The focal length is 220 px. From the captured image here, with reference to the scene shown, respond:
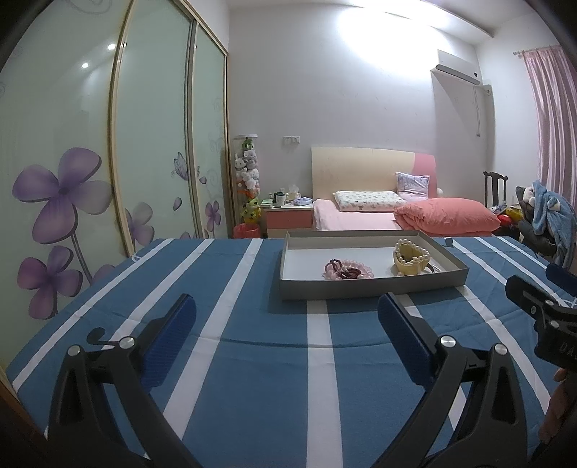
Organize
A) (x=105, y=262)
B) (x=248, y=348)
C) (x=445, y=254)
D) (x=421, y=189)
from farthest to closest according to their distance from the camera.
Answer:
1. (x=421, y=189)
2. (x=105, y=262)
3. (x=445, y=254)
4. (x=248, y=348)

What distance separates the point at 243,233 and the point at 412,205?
1448 millimetres

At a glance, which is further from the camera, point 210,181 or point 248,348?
point 210,181

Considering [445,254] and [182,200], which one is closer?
[445,254]

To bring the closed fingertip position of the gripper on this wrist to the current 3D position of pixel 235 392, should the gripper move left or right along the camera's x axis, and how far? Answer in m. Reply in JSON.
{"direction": "left", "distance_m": 0.050}

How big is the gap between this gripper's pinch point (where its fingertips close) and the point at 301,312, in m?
0.169

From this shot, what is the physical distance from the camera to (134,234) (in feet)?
2.889

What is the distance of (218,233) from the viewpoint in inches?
78.69

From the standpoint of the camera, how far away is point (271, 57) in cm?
184.3

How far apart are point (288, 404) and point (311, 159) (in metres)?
2.221

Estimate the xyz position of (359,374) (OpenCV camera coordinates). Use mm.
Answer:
(71, 139, 180)

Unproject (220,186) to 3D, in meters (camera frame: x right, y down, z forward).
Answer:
(-0.652, -0.471, 2.054)

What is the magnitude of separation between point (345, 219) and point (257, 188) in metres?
0.980

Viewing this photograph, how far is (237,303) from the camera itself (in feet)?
0.999

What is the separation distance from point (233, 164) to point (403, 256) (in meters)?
2.144

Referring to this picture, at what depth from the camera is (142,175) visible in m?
0.932

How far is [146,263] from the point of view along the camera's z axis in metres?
0.426

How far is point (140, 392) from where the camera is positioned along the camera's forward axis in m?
0.040

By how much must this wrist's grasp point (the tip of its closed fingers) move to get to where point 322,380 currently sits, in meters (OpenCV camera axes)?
(0.033, 0.106, 0.049)

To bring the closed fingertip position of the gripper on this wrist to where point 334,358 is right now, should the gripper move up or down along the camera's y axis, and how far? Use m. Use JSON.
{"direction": "down", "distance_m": 0.096}

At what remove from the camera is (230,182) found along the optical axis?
232.1cm

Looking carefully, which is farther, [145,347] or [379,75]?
[379,75]

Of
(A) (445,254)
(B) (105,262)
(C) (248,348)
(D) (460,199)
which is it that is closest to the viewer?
(C) (248,348)

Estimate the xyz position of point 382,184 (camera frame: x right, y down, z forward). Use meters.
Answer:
(1.002, -0.537, 2.164)

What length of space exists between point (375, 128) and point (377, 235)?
6.819 ft

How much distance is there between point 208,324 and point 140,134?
1.078 meters

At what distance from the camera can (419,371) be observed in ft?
0.199
